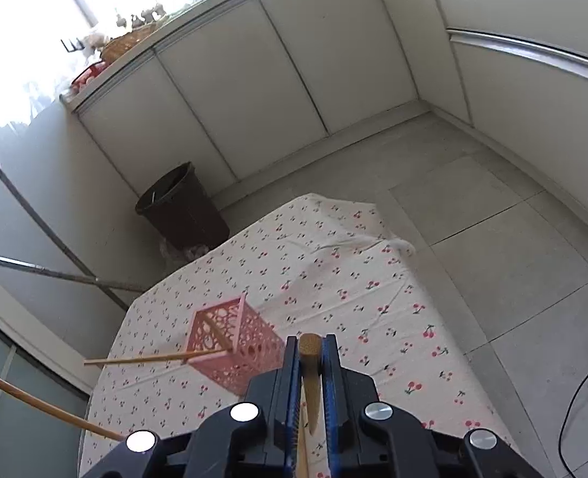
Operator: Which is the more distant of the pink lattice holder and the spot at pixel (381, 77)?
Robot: the spot at pixel (381, 77)
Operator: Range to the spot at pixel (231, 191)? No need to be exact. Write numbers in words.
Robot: one thousand three hundred sixty-seven millimetres
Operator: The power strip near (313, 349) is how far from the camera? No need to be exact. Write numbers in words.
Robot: no power strip in this image
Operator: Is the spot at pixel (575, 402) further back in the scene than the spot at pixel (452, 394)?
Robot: yes
